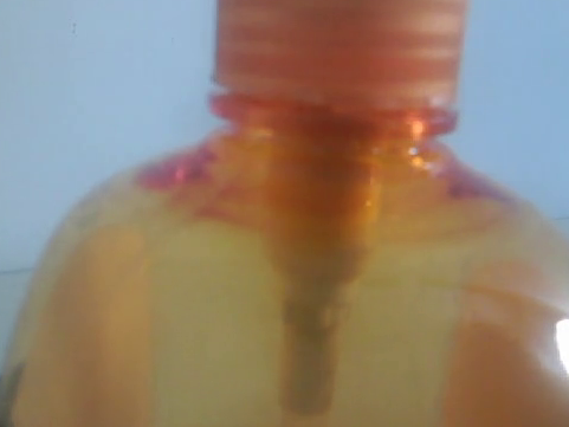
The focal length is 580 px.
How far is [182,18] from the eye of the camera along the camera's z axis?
0.397 m

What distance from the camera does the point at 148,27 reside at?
0.396 m

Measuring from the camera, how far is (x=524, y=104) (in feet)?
1.575

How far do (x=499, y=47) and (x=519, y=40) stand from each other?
0.056 feet

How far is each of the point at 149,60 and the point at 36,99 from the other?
0.262ft

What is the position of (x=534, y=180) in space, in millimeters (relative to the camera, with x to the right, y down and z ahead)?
(224, -30, 515)

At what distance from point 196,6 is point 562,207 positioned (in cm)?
37.0

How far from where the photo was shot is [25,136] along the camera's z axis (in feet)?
1.351

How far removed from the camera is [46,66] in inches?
15.59

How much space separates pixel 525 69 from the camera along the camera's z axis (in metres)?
0.466

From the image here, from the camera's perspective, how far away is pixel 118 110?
0.415 metres

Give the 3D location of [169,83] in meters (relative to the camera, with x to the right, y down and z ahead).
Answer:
(-0.080, -0.091, 0.414)

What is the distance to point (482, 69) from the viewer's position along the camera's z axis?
45.9cm

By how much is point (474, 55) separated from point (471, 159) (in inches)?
3.46

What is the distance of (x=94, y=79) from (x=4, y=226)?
5.02 inches

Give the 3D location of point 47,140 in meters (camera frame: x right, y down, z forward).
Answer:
(-0.164, -0.051, 0.416)

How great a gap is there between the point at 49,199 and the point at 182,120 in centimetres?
11.2

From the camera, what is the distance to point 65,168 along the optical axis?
0.426 m
